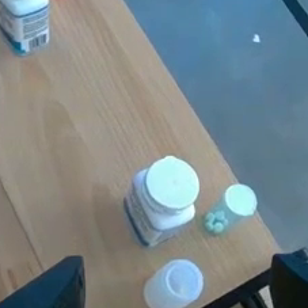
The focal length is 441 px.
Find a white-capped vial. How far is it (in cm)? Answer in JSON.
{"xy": [175, 286], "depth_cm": 30.7}
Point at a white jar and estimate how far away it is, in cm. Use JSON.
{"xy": [166, 199], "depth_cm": 30.5}
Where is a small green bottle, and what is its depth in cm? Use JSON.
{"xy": [232, 208], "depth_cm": 34.1}
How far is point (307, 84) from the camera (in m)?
1.843
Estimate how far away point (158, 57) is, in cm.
45.8
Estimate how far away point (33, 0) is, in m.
0.370
